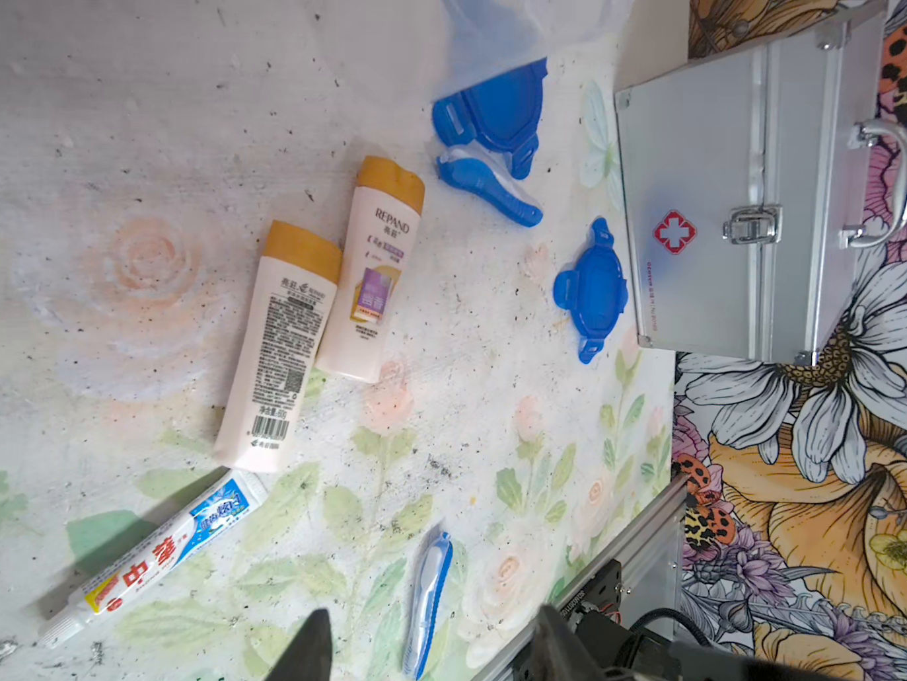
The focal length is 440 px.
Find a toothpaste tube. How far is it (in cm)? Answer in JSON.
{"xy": [223, 505], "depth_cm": 23.5}
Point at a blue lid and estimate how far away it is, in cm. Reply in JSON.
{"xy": [492, 111], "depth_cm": 31.2}
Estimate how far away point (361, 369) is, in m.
0.258
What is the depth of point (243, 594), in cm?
25.9
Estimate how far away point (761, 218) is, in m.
0.371
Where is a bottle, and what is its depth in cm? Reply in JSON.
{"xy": [386, 207], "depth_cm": 25.4}
